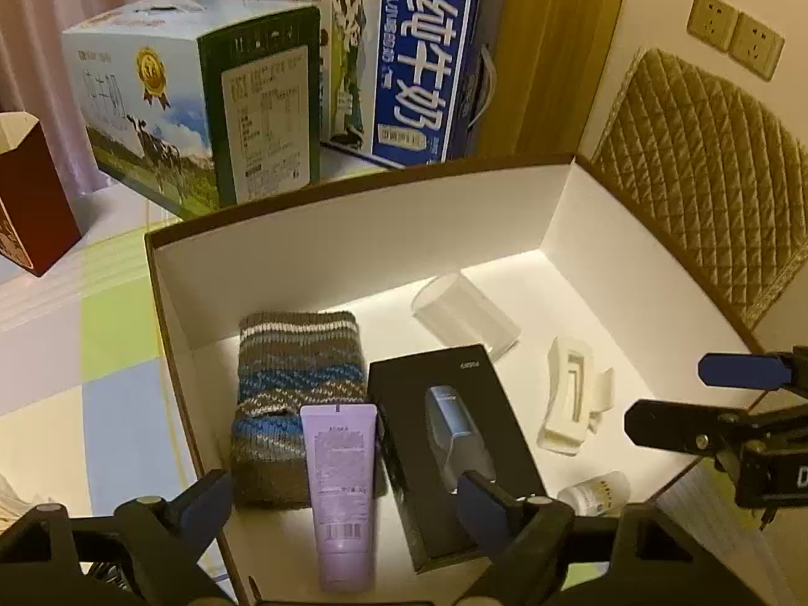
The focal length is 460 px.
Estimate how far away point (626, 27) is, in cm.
54.3
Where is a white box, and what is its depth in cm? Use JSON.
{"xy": [358, 246], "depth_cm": 32.3}
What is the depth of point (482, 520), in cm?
12.1
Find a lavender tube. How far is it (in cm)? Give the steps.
Location: (346, 499)
Edges: (310, 498), (375, 498)
Size in the image = 375 - 310 = 65 px
True size ≈ 3.6 cm
Depth = focal length * true size / size in the image = 460 * 3.6 / 65 = 25.5 cm
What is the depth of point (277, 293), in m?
0.329
